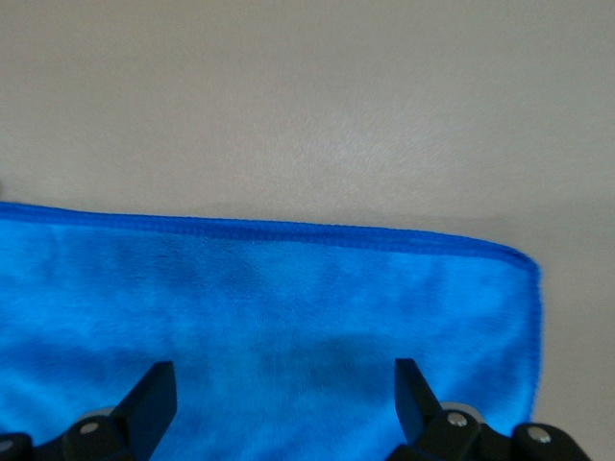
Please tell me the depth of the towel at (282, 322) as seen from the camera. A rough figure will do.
7 in
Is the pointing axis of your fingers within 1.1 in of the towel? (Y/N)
Y
